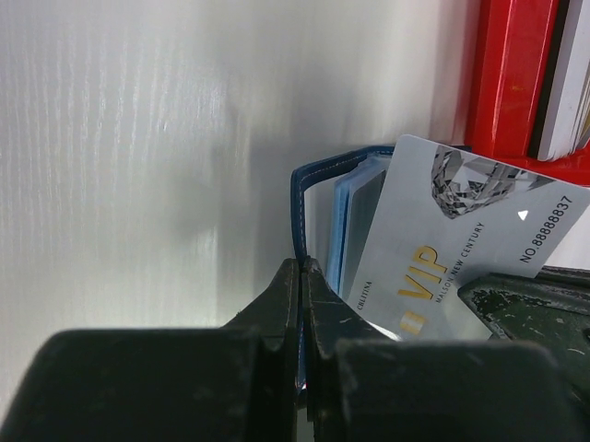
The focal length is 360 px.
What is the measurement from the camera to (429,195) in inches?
4.62

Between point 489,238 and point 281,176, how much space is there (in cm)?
9.5

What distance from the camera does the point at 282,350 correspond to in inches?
1.66

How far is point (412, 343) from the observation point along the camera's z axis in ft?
0.11

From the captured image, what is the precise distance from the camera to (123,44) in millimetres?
121

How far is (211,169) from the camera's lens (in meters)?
0.15

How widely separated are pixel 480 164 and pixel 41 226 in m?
0.15

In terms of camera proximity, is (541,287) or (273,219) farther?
(273,219)

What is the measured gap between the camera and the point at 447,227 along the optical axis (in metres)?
0.12

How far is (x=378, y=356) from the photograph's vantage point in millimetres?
32

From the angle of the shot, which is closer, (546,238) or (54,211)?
(546,238)

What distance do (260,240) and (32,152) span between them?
0.10 meters

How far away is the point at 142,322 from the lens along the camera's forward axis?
0.16 m

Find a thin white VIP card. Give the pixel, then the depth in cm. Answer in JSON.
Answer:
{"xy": [452, 243], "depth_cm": 12.0}

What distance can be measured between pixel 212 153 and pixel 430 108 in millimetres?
133

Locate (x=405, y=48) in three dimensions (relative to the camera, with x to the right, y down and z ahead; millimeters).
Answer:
(55, -90, 186)

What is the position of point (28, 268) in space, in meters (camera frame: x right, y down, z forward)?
(-0.098, 0.017, 0.129)
